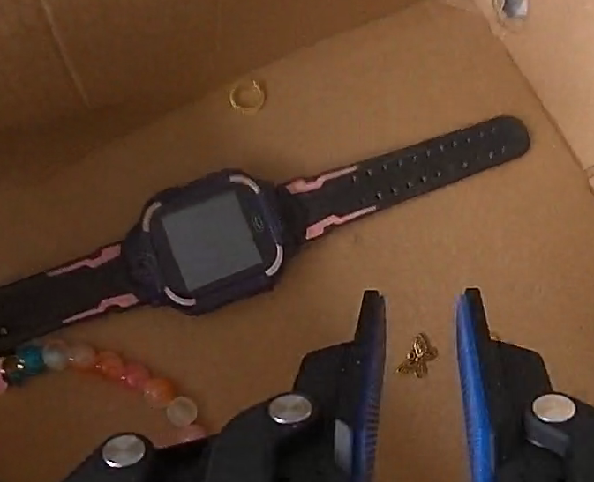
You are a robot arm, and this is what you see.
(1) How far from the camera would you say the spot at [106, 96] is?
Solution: About 15.2 cm.
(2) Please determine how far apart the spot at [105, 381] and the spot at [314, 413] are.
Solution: Straight line: 11.2 cm.
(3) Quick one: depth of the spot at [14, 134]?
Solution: The camera is 13.8 cm from the spot at [14, 134].
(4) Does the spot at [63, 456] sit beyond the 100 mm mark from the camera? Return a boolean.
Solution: true
